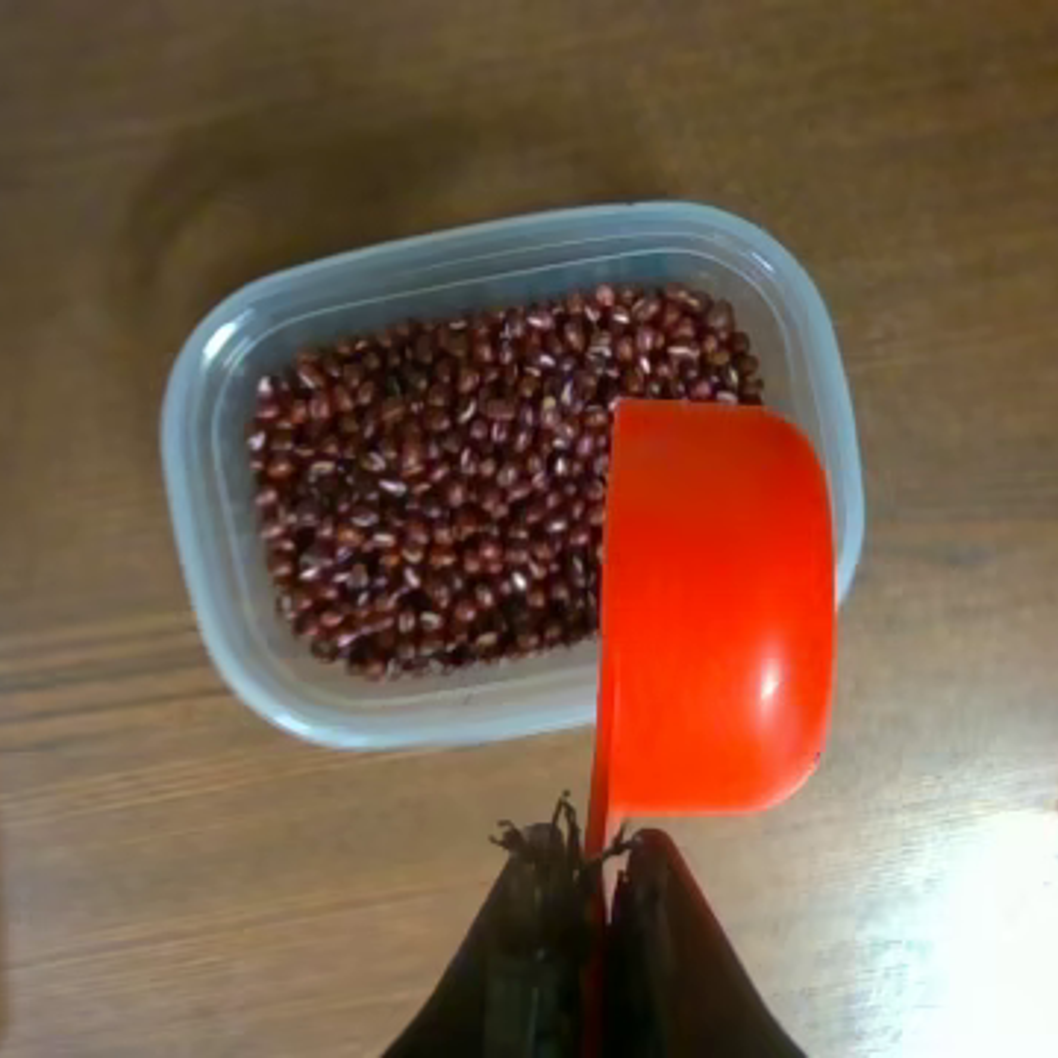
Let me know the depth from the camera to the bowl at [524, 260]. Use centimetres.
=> That's 22.7 cm.
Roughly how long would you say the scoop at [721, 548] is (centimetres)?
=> I make the scoop at [721, 548] about 5.1 cm.
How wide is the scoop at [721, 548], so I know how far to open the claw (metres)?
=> Probably around 0.027 m.
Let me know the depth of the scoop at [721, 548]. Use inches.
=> Maybe 4.3 in.
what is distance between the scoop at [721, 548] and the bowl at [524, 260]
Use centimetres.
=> Straight line: 13.9 cm.
